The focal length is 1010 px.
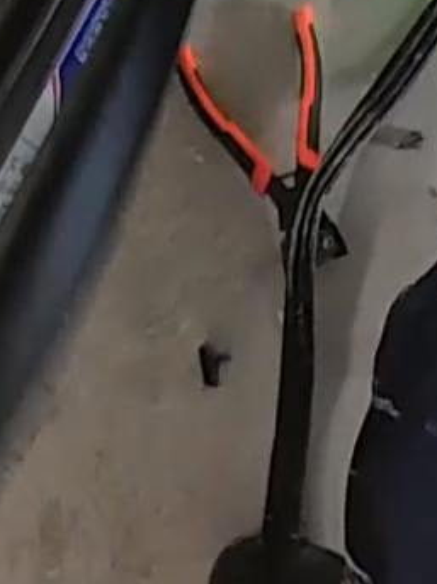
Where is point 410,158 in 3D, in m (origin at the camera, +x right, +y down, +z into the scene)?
(0.123, -0.086, 0.638)

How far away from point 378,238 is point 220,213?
0.106 metres

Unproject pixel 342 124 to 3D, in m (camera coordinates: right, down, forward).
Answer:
(0.079, -0.107, 0.633)

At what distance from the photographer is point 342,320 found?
2.084 ft

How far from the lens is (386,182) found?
636 mm

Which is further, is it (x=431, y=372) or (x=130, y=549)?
(x=130, y=549)

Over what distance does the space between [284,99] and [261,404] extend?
0.653 ft

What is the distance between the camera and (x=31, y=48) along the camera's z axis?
0.679m

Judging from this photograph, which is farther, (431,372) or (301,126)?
(301,126)

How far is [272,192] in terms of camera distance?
2.075 ft

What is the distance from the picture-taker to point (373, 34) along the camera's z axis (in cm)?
64.3

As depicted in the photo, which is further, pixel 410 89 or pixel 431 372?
pixel 410 89

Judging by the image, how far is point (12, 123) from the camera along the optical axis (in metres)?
0.699

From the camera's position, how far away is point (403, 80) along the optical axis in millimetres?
640

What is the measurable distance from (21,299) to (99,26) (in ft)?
1.514

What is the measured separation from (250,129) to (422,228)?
128 millimetres

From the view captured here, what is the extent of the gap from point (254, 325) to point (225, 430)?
0.226 ft

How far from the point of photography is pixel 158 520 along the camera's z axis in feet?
2.122

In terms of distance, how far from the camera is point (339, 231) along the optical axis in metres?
0.622

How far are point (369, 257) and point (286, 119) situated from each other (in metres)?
0.107

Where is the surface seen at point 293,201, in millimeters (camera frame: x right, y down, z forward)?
(47, -57, 629)
